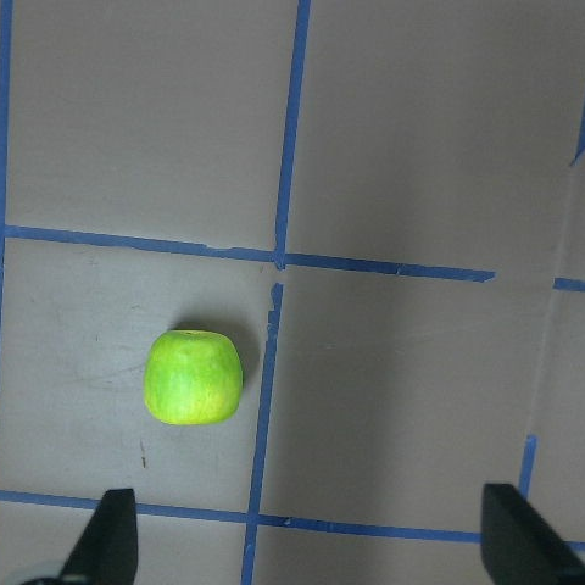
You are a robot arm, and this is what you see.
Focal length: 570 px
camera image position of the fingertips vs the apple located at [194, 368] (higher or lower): Lower
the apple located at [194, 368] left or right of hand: Left
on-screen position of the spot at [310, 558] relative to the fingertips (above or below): Below
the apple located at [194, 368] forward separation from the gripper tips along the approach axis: 26.9 centimeters
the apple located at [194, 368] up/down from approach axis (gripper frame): Down 3.0 centimeters
